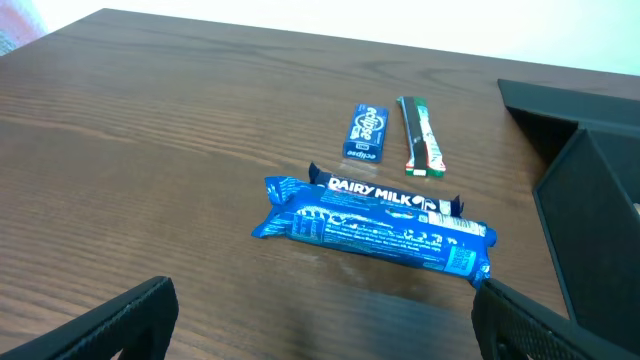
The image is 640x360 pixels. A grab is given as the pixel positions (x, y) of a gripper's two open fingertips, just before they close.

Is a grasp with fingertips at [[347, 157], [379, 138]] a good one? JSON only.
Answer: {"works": false, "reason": "finger_hits_object"}

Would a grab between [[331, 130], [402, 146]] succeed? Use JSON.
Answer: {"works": true}

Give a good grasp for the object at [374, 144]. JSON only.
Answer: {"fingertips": [[340, 132], [392, 141]]}

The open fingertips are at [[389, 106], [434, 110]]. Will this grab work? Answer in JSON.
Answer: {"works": false, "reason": "off_balance"}

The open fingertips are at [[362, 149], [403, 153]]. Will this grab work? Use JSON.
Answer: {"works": false, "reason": "misses"}

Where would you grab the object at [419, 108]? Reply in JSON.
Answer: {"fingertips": [[390, 140], [442, 146]]}

